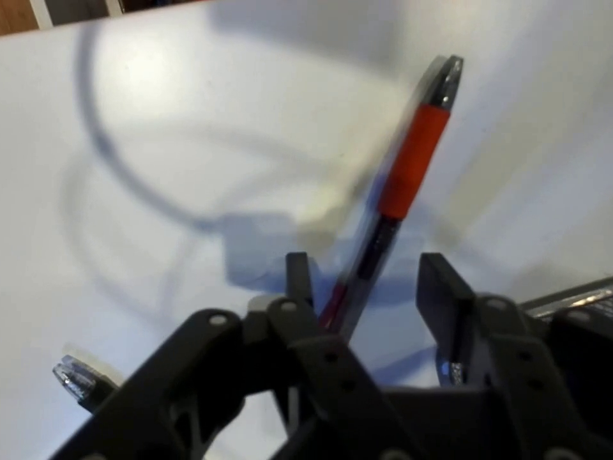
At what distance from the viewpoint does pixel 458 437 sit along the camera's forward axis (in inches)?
3.36

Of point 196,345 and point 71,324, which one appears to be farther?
point 71,324

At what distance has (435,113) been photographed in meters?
0.156

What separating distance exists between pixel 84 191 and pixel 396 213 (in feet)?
0.362

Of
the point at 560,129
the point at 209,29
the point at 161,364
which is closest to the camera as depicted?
the point at 161,364

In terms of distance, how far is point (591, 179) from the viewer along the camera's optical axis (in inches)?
7.07

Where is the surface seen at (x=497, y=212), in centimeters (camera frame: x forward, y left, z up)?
(18.1, -7.1, 0.7)

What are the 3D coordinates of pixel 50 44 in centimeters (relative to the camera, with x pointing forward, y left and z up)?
(14.3, 8.0, 5.8)

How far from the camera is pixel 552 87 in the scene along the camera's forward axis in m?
0.165

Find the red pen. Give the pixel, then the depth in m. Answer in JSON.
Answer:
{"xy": [411, 170], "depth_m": 0.161}

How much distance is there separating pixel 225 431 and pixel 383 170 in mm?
135

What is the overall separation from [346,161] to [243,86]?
0.044 m

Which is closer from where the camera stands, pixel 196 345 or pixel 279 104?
pixel 196 345

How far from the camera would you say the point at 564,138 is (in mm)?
172

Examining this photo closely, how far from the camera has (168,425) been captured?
3.34 inches

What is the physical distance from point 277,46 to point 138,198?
0.232ft

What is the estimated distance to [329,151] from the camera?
0.541 ft

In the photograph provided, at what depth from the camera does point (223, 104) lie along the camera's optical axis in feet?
0.510
